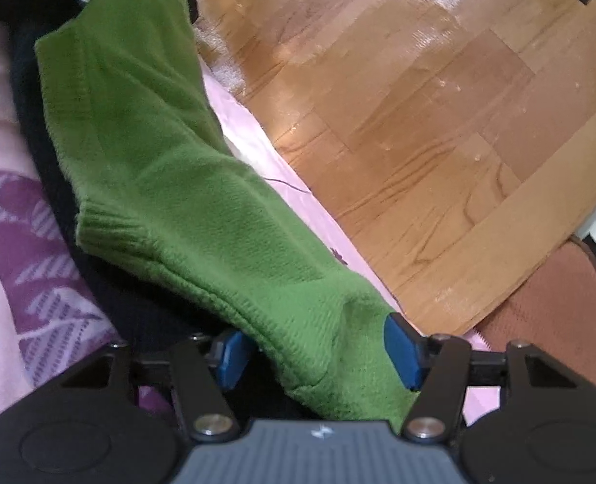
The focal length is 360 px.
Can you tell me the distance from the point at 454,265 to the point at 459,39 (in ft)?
1.219

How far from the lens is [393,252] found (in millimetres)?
534

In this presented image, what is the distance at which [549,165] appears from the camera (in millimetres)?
435

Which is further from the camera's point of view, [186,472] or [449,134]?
[449,134]

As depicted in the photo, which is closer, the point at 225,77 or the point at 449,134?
the point at 449,134

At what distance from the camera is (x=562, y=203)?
42.7cm

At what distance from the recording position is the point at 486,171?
18.75 inches

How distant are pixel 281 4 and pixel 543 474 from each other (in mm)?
765

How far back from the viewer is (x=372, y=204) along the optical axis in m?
0.550

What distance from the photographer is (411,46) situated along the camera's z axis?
516mm

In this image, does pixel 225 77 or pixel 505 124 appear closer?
pixel 505 124

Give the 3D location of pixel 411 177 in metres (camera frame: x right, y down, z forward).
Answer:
(0.173, -0.099, 0.526)

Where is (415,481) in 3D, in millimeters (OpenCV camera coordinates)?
(17, 35, 42)

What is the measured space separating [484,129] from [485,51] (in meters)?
0.138

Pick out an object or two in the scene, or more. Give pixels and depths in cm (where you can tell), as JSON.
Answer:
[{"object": "wood-grain panel", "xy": [423, 94], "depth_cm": 51.5}, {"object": "matt black cloth", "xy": [128, 306]}, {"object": "green sock", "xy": [172, 195]}]

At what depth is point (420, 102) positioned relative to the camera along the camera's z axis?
1.698 ft

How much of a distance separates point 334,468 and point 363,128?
0.563 m

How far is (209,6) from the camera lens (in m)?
0.672
